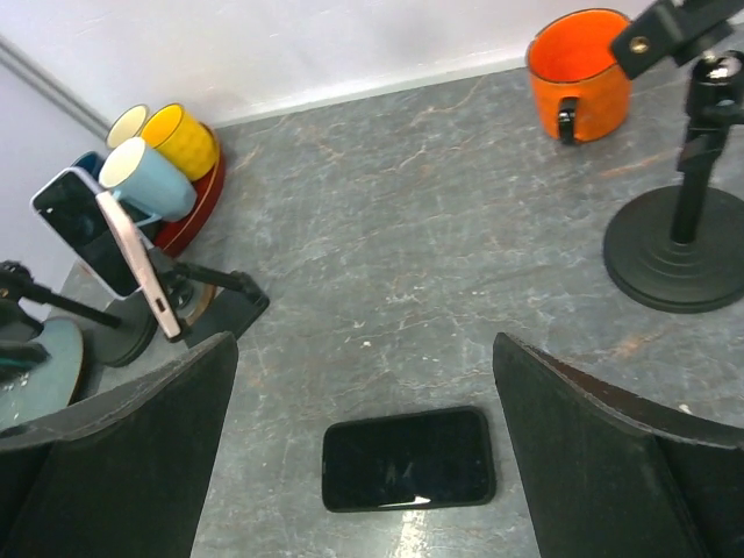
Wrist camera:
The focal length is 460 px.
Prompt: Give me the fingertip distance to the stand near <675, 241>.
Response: 0.318 m

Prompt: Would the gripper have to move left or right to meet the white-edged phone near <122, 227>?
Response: left

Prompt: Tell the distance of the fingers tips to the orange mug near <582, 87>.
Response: 0.348 m

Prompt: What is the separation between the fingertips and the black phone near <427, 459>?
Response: 0.263 m

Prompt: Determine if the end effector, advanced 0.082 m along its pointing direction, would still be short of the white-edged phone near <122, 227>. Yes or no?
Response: yes

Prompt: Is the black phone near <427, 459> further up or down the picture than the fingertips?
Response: down

